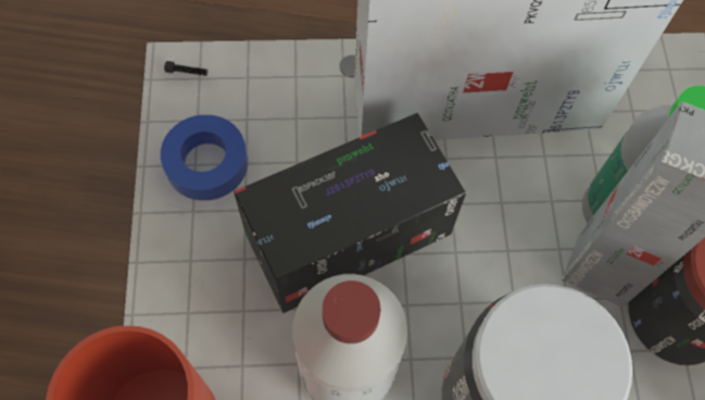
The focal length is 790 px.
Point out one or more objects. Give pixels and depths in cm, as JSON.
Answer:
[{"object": "jar", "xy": [538, 371], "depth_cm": 40.4}, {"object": "bottle", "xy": [349, 342], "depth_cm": 40.7}, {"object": "box", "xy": [666, 203], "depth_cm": 41.2}]

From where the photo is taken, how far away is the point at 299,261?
1.567 feet

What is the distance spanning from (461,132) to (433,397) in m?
0.193

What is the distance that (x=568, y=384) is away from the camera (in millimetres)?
402

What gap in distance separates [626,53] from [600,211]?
0.337 ft

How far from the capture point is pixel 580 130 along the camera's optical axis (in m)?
0.602

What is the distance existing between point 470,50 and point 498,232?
0.143 meters

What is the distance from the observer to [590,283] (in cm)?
53.5

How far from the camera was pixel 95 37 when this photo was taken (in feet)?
2.058

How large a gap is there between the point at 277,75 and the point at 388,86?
0.129 m

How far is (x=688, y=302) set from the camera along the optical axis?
1.503ft

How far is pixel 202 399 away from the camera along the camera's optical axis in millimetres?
445

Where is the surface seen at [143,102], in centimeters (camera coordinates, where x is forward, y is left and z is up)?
(60.4, 15.8, 7.4)

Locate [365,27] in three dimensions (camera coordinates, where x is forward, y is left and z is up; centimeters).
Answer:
(47.5, -0.8, 10.3)

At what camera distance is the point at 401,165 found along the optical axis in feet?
1.656
